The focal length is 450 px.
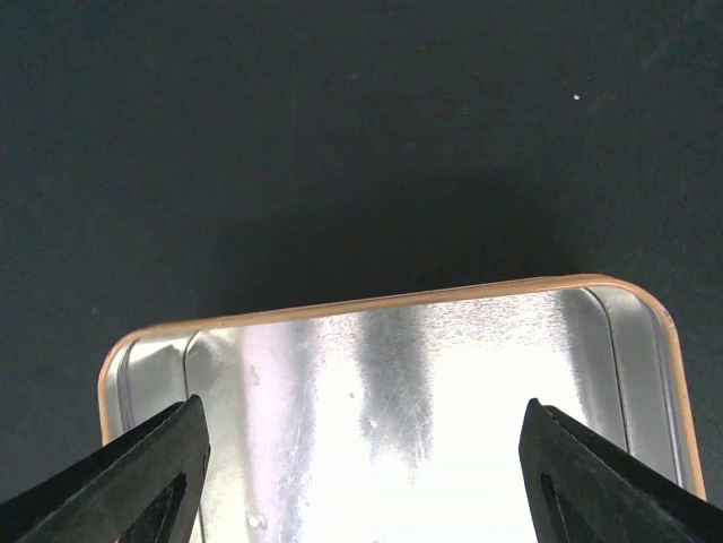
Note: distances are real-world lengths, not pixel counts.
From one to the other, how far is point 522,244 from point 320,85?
0.370 ft

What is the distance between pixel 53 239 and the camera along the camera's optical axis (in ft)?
0.737

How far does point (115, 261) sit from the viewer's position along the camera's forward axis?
217mm

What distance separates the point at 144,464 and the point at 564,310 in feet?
0.506

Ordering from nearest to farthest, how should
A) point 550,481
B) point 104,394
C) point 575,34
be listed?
point 550,481 < point 104,394 < point 575,34

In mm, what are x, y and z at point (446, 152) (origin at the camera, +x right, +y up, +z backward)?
(35, 51, -186)

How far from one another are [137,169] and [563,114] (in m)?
0.196

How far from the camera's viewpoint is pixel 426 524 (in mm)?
182

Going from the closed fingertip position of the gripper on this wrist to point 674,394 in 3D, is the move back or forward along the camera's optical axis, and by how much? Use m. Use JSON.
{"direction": "forward", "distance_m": 0.028}

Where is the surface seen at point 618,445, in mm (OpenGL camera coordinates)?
(97, -65, -167)

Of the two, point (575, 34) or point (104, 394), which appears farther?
point (575, 34)

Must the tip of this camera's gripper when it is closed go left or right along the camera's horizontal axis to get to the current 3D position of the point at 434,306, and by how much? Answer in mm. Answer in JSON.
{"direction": "right", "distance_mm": 29}

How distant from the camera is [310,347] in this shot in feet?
0.634

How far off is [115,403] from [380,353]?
100mm

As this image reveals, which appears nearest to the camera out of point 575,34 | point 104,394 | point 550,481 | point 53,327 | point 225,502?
point 550,481

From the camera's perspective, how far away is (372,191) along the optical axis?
7.56 inches

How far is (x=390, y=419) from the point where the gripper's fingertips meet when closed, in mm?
95

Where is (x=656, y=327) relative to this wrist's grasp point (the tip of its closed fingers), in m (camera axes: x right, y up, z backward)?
(0.084, 0.018, -0.031)

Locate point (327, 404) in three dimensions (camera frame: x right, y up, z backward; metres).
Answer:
(-0.016, -0.056, -0.191)

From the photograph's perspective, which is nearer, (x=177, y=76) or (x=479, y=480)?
(x=479, y=480)

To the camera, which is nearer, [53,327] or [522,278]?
[522,278]

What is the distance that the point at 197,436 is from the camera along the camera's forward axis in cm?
9.0

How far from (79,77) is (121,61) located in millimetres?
25

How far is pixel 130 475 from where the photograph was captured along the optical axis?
0.214 ft

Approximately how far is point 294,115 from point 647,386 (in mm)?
175

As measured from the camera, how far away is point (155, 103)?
0.215 m

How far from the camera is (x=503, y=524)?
176mm
